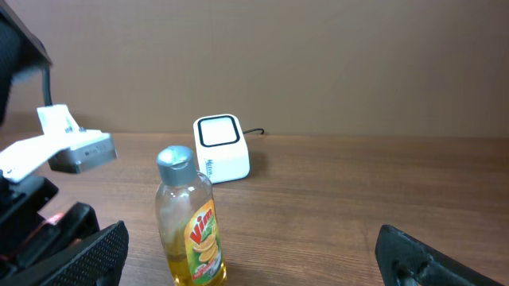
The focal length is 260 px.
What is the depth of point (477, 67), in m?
0.495
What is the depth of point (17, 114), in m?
0.775
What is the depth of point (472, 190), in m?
0.399
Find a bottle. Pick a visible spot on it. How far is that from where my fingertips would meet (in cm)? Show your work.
Where the fingertips would meet: at (251, 237), depth ≈ 9.5 cm
Bottle: at (184, 199), depth ≈ 22.9 cm
Forward = object depth − fingertip depth = 22.9 − 9.5 = 13.4 cm
Right of the fingertips ≈ -5.9 cm
Down from the fingertips ≈ 1.5 cm
Straight-line distance = √(forward² + right² + down²) = √(13.4² + (-5.9)² + 1.5²) = 14.7 cm
